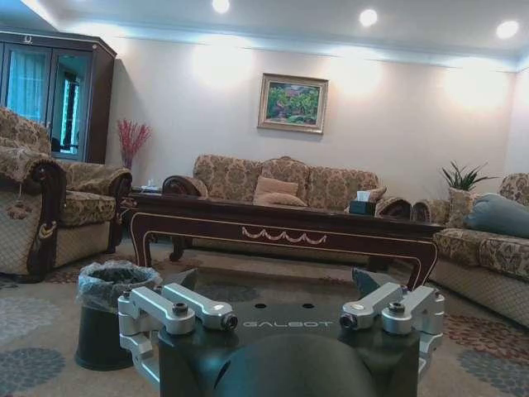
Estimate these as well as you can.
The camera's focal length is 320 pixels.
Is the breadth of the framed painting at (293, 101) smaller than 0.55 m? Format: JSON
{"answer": false}
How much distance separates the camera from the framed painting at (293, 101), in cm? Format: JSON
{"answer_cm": 385.6}
